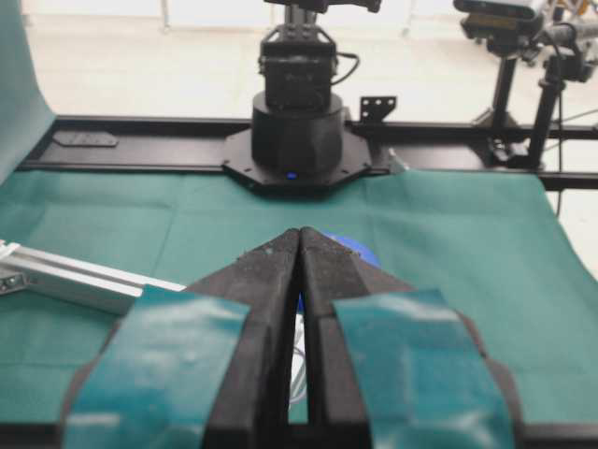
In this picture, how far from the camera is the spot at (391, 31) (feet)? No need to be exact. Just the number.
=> 12
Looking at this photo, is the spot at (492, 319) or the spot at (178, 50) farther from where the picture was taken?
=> spot at (178, 50)
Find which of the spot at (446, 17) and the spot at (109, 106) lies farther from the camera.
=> spot at (446, 17)
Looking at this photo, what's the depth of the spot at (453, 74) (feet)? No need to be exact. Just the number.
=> 10
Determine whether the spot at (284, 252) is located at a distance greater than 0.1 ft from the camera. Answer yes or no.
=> yes
